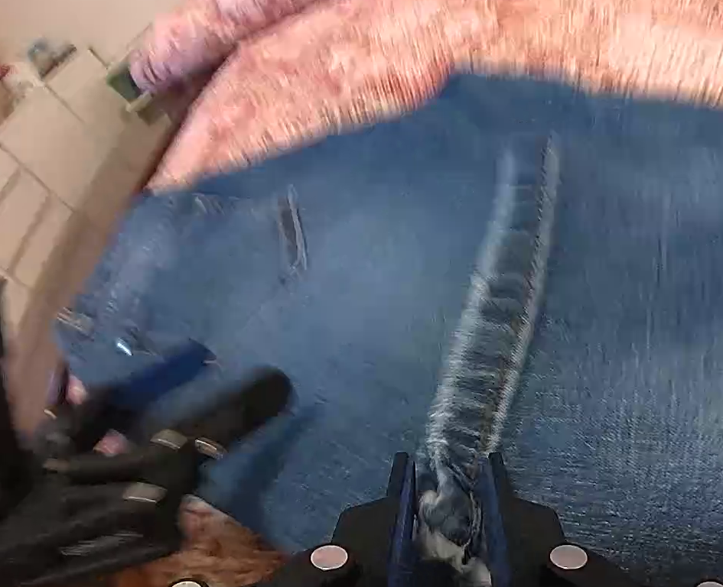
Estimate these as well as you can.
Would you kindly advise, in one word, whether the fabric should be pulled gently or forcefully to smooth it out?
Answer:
Gently
Is the spot at (219,256) farther from the camera than the spot at (204,131)?
Answer:
No.
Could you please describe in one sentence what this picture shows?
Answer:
A gripper is pinching a piece of blue denim by its seam, with a second black gripper at the left and a fluffy pinkish fabric behind the denim.
closer one? the point at pixel (503,299) / the spot at (707,584)
Answer in a sentence.
Answer:
For the point at pixel (503,299) versus the spot at (707,584), closer to the camera is the spot at (707,584).
Verify: the spot at (640,573) has smaller depth from the camera than the spot at (536,182).
Answer:
Yes.
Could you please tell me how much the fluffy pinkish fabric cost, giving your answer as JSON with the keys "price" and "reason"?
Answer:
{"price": null, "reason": "The price cannot be determined from the photo."}
how far away is the spot at (705,35) from the camera in this shot
(in meters) No need to be exact. Answer in a sentence.
Answer:
As far as I can tell, the spot at (705,35) is 0.19 m from the camera.
